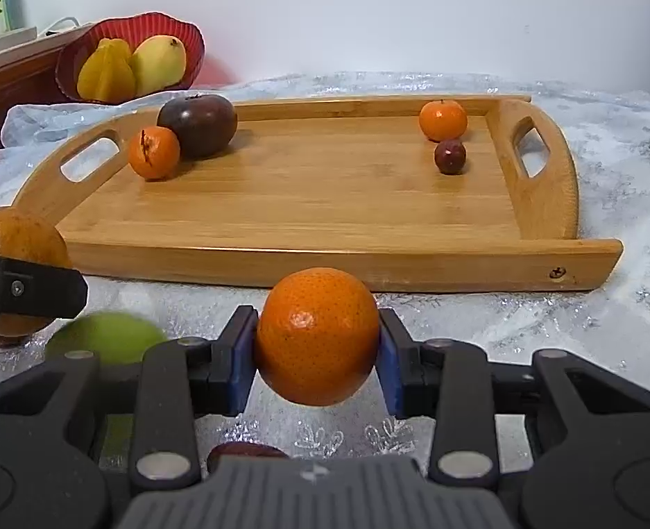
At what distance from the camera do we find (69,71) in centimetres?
62.9

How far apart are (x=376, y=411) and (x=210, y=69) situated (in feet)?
2.381

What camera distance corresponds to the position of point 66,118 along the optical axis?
0.533 metres

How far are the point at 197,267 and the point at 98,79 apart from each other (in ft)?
1.474

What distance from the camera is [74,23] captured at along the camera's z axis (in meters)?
0.775

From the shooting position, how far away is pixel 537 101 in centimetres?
51.3

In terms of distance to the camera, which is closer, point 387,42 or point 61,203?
point 61,203

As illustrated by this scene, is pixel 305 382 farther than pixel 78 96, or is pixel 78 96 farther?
pixel 78 96

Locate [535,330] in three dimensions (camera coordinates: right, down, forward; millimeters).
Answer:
(94, 32, 219)

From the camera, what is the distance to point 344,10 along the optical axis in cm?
69.6

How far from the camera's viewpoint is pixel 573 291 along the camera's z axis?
23.3 centimetres

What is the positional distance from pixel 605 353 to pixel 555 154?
13.1 cm

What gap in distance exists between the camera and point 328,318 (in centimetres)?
12.2

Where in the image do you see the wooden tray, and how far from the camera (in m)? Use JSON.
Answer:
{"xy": [323, 195], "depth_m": 0.328}

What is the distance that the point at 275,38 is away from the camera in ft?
2.424

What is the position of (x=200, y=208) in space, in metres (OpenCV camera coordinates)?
(-0.081, -0.036, 0.329)

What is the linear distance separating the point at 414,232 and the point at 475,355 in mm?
188

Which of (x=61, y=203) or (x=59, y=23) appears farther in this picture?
(x=59, y=23)
